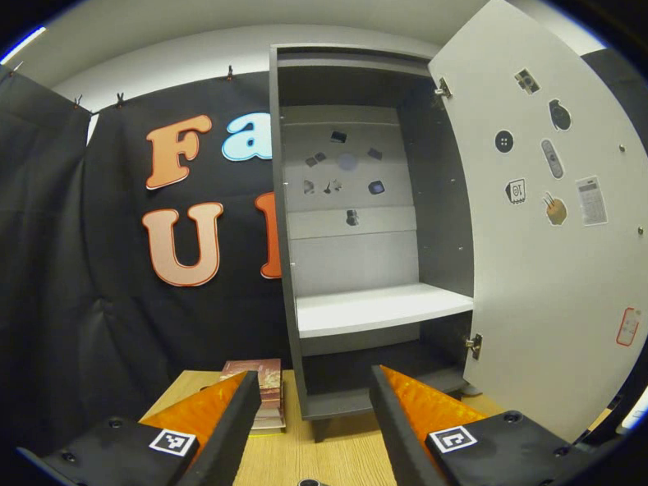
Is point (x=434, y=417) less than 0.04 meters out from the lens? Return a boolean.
False
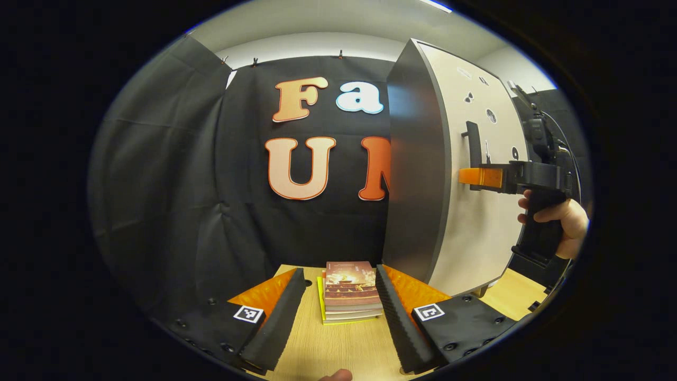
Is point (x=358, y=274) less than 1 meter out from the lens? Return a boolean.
True
